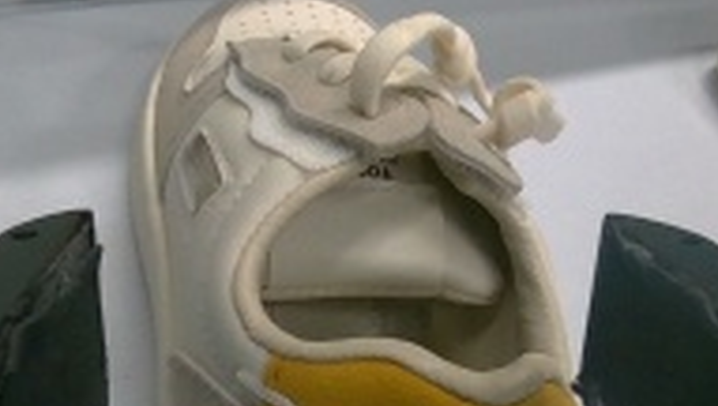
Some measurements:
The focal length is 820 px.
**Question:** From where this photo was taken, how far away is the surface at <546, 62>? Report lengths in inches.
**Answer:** 13 inches.

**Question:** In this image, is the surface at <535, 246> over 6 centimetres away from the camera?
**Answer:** Yep.

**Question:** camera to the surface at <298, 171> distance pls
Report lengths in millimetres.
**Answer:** 134 millimetres.

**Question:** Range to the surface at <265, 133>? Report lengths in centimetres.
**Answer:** 14 centimetres.

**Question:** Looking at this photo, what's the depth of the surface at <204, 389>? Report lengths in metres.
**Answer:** 0.12 metres.

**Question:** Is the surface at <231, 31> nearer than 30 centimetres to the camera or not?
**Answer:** Yep.

